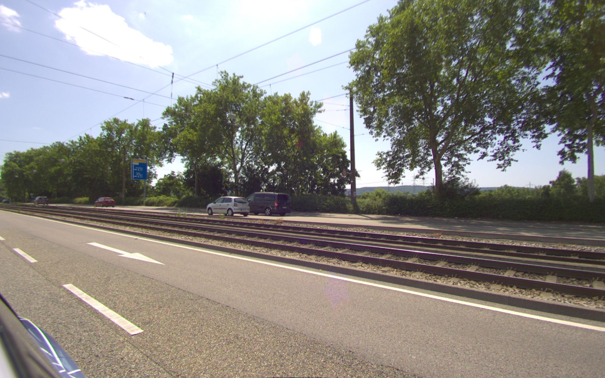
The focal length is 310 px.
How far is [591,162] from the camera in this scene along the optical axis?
62.8 ft

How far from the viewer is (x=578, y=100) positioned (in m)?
17.1

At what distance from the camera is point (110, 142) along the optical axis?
61.5 metres

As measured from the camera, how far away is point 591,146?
19231 millimetres

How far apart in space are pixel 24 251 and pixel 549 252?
47.9 feet

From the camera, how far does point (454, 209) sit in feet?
74.8

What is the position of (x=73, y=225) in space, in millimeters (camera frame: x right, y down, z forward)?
(-12813, 2062, 17984)

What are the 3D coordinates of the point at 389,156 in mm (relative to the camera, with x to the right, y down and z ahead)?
(8296, -2750, 28509)

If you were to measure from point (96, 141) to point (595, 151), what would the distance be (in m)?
70.9

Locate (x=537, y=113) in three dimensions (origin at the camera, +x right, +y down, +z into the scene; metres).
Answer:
(15.33, -4.60, 20.09)

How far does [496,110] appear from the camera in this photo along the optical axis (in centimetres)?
2118

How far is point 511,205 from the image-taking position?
20853 mm

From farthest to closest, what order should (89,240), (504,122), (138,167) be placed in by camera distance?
(138,167), (504,122), (89,240)

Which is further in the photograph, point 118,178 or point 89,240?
point 118,178

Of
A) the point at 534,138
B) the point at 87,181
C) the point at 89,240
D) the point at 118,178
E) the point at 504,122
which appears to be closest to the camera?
the point at 89,240

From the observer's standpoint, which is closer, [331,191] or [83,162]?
[331,191]

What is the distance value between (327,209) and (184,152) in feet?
70.4

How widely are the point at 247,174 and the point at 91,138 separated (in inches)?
1489

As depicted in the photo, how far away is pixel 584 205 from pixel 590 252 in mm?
14317

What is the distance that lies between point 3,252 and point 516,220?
2535cm

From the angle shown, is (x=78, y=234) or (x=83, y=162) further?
(x=83, y=162)

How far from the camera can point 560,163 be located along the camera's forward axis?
23083 millimetres

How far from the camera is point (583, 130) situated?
21.6 metres
